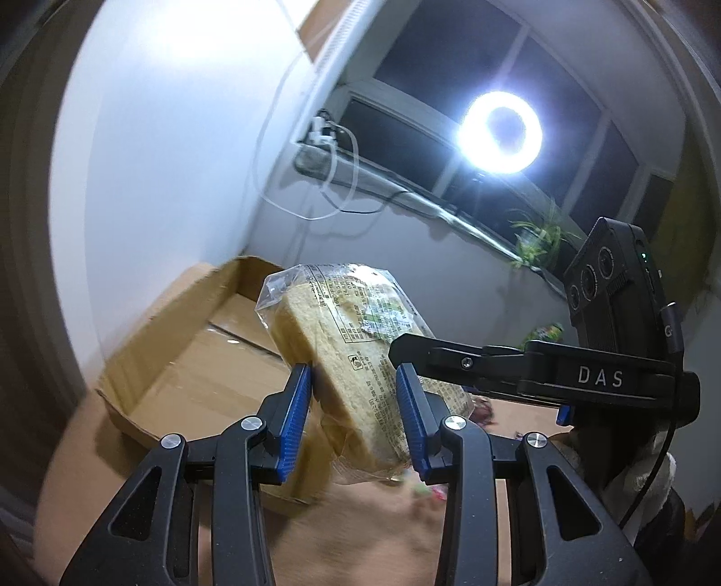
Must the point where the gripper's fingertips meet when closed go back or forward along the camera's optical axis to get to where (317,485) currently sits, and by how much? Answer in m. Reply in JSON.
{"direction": "forward", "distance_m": 0.032}

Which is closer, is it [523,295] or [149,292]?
[149,292]

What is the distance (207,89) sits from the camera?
0.616 ft

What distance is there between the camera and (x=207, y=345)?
0.261 m

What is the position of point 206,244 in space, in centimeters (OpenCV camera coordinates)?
(-25.1, -9.1, 41.4)

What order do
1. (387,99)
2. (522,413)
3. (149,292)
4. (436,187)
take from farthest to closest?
(436,187), (387,99), (522,413), (149,292)

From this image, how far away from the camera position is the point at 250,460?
0.063 m

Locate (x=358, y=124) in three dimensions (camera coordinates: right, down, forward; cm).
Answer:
(1.7, -92.1, 126.2)

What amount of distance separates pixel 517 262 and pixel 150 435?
932 mm

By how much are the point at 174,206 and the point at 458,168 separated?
150.2 cm

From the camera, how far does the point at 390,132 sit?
128.4cm

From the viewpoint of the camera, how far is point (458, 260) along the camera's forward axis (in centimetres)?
81.9

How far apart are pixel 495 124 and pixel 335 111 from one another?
864 mm

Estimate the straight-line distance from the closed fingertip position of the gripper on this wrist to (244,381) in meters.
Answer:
0.167

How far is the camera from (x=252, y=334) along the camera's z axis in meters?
0.306

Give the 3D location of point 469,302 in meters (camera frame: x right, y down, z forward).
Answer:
(0.395, 0.014, 0.897)

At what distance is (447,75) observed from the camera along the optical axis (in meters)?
1.080

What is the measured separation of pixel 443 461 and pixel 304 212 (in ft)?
2.447

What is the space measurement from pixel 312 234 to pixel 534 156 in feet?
2.527

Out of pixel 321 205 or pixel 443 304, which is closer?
pixel 321 205

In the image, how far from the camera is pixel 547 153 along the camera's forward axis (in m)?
1.282

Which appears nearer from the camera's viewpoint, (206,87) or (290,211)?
(206,87)

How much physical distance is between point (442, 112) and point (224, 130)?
1367 mm

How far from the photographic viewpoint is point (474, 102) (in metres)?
0.629

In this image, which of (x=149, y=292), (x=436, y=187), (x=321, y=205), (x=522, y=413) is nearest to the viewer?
(x=149, y=292)

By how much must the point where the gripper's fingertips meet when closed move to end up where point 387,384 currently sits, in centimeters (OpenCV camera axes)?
(1.4, 0.2, -1.6)

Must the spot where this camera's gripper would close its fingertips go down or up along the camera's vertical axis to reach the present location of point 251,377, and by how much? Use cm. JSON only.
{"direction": "down", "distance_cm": 4.5}
